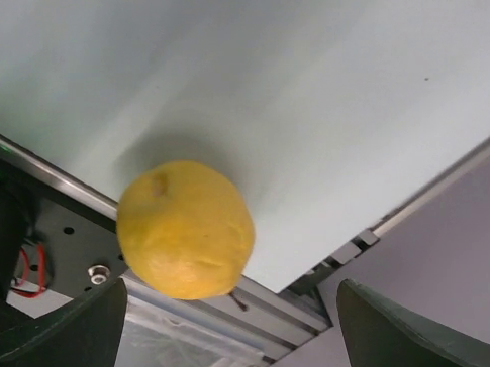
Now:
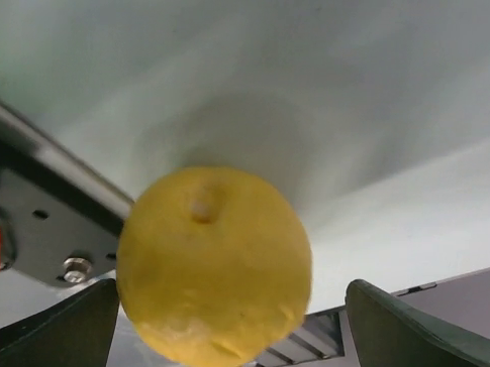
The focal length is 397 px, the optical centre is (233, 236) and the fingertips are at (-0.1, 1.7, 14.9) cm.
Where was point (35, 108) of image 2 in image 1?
[56, 154]
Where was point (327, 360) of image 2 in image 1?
[321, 334]
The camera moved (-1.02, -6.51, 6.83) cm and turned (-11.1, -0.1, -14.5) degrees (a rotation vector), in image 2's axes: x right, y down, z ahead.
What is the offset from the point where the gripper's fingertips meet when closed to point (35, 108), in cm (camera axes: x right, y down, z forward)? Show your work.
Match in image 1: (56, 154)
Lens distortion: small
Without the rotation = (56, 154) rotated by (11.1, 0.1, 14.5) degrees = (82, 24)
Parallax in y = 24 - 108 = -84 px
Pixels from centre = 24 - 236 = -212 px
Depth = (focal length × move down - pixels from centre × move ahead) / parallax = (397 × (-6.51) - (-212) × 6.83) / (-84) = (-2584.47 - (-1447.96)) / (-84) = -1136.51 / (-84) = 13.5 cm
Right of the camera = (x - centre x) × depth / focal length = (35 - 233) × 13.5 / 397 = -6.7 cm
Down from the camera = (y - centre y) × depth / focal length = (108 - 236) × 13.5 / 397 = -4.4 cm
Offset = (right, down, depth) - fingertips = (-6.7, -4.4, 13.5) - (-0.1, 1.7, 14.9) = (-6.6, -6.1, -1.4) cm
Between the fingers? no
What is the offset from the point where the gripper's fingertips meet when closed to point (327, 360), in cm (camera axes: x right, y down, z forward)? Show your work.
Match in image 1: (321, 334)
Lens distortion: small
Without the rotation = (321, 334) rotated by (11.1, 0.1, 14.5) degrees = (302, 274)
Parallax in y = 274 - 360 = -86 px
Pixels from centre = 274 - 236 = 38 px
Depth = (focal length × move down - pixels from centre × move ahead) / parallax = (397 × (-6.51) - 38 × 6.83) / (-86) = (-2584.47 - 259.54) / (-86) = -2844.01 / (-86) = 33.1 cm
Right of the camera = (x - centre x) × depth / focal length = (327 - 233) × 33.1 / 397 = 7.8 cm
Down from the camera = (y - centre y) × depth / focal length = (360 - 236) × 33.1 / 397 = 10.3 cm
Offset = (right, down, depth) - fingertips = (7.8, 10.3, 33.1) - (-0.1, 1.7, 14.9) = (7.9, 8.6, 18.2) cm
Between the fingers? no
